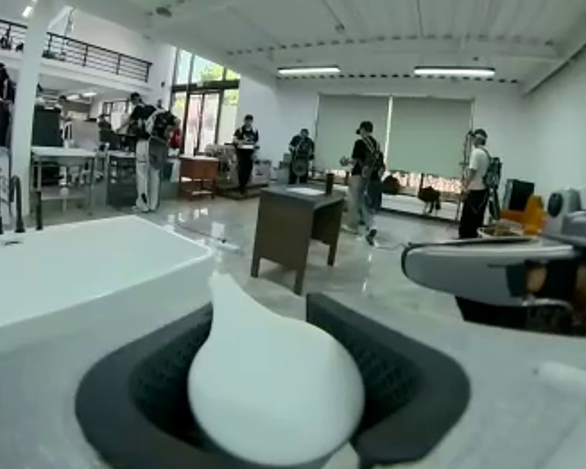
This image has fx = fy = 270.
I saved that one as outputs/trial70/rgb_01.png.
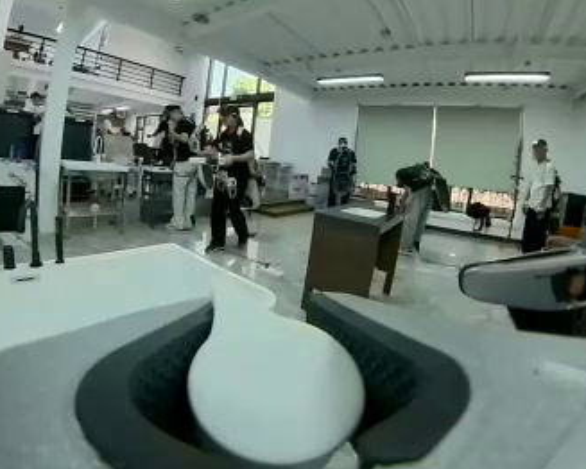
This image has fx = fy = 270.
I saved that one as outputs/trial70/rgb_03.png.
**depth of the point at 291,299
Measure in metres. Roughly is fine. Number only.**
2.2

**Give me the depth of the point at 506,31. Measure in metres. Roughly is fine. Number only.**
2.2

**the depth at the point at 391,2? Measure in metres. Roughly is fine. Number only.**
2.1

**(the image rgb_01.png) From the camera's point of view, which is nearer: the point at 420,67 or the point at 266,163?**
point at 420,67

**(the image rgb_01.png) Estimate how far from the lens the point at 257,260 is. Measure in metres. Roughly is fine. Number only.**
2.3

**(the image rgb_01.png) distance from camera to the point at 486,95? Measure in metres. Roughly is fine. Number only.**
4.4

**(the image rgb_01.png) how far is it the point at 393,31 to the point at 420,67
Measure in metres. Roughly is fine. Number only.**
0.7

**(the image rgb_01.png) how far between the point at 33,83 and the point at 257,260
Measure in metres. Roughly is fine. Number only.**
3.2

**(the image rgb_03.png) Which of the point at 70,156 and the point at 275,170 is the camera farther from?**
point at 275,170

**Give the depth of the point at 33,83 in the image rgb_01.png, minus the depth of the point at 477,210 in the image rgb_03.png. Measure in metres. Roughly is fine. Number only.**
-2.9

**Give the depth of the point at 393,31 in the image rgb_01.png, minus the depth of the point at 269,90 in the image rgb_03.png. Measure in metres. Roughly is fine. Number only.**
-2.3

